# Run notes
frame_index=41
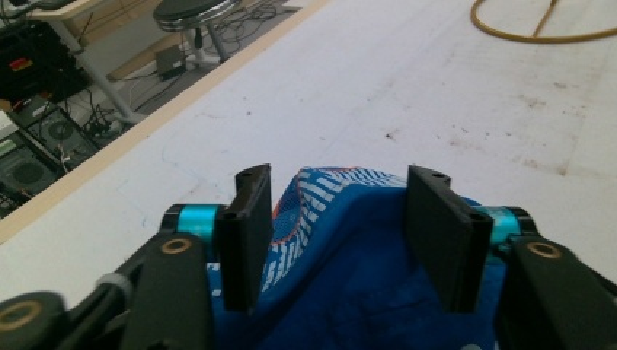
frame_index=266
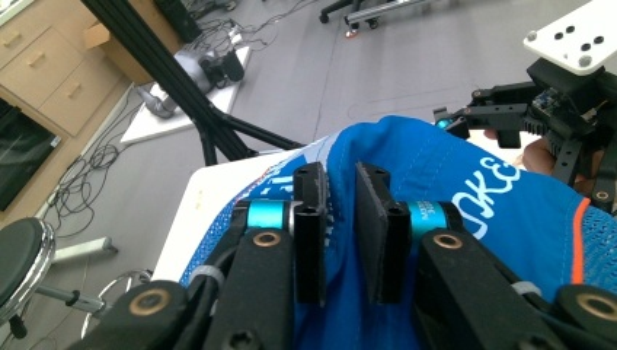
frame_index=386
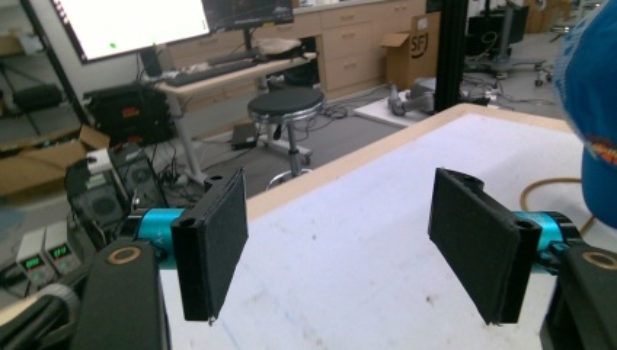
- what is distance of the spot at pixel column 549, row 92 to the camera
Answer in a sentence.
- Its depth is about 2.592 m.
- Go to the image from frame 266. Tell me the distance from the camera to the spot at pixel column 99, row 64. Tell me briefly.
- Around 2.564 m.
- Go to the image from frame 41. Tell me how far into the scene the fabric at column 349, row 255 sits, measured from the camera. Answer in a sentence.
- The camera is 0.095 m from the fabric at column 349, row 255.
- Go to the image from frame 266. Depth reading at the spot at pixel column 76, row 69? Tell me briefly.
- Approximately 2.402 m.
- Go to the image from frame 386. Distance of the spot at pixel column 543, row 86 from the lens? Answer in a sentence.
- The camera is 2.752 m from the spot at pixel column 543, row 86.
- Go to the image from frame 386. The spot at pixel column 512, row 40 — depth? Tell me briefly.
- Estimated at 3.726 m.
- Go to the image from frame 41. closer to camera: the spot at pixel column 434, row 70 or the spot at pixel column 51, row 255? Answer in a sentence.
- The spot at pixel column 51, row 255 is in front.
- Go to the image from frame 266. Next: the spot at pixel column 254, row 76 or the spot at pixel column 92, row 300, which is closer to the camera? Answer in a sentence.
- The spot at pixel column 92, row 300 sits closer.
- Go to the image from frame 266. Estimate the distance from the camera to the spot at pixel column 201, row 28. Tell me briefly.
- Depth: 2.920 m.
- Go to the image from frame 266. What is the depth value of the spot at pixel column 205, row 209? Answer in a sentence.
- The camera is 0.543 m from the spot at pixel column 205, row 209.
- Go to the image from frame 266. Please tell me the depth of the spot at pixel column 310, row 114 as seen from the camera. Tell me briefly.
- Roughly 1.579 m.
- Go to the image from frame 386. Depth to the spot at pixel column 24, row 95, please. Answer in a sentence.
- Its depth is about 2.207 m.
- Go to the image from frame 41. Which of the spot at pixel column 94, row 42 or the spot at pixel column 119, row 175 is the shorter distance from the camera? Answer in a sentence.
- The spot at pixel column 119, row 175 is nearer the lens.
